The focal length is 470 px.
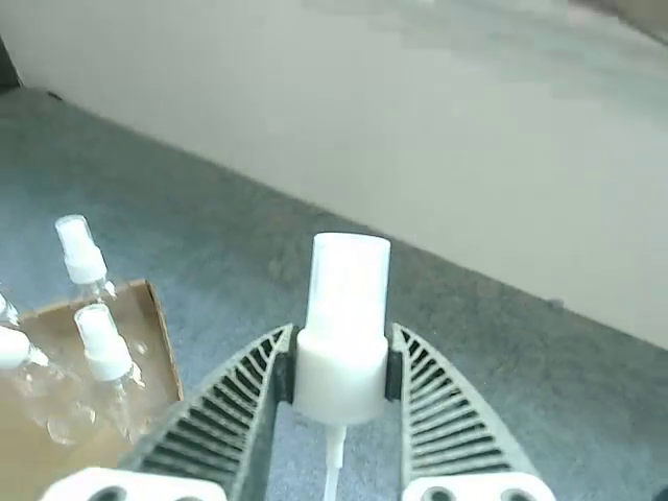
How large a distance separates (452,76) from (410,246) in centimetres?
19.8

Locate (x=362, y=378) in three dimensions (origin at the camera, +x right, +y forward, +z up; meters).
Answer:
(0.004, 0.113, -0.030)

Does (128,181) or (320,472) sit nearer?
(320,472)

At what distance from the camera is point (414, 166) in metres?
0.432

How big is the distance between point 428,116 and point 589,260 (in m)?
0.190

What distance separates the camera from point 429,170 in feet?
1.403

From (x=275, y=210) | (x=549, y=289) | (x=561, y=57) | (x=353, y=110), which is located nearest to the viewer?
(x=561, y=57)

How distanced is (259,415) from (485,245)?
39.8 centimetres

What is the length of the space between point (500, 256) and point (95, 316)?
0.350 m

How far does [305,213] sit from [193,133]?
162 millimetres

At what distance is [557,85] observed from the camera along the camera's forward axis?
32.6cm

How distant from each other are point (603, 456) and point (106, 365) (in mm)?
375

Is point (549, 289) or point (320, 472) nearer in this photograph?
point (320, 472)

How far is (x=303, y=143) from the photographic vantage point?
0.478 metres

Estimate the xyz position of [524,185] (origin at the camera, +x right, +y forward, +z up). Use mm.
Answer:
(149, 392, 55)

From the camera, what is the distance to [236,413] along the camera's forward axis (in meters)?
0.091

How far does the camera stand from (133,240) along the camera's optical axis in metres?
0.492

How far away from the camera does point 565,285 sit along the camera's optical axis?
0.445 metres

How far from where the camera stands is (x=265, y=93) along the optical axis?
0.456m

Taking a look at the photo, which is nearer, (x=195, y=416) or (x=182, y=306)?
(x=195, y=416)

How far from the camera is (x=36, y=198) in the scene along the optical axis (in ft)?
1.714

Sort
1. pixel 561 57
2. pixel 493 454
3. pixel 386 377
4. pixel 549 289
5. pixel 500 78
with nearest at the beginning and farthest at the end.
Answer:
pixel 493 454 < pixel 386 377 < pixel 561 57 < pixel 500 78 < pixel 549 289

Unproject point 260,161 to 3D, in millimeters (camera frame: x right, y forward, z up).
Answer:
(-96, 526, 101)
